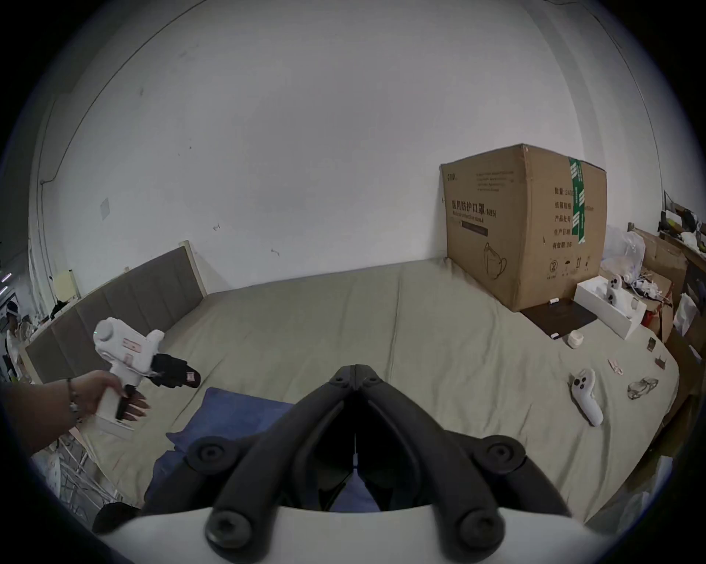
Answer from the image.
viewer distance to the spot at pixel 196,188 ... 922 mm.
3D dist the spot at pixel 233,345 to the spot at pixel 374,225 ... 826 mm.
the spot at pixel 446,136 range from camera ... 827 mm.
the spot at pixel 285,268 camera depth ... 1117 mm.
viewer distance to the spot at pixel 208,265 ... 1110 mm.
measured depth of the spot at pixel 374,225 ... 1025 mm.
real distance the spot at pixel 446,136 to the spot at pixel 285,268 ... 1118 mm.
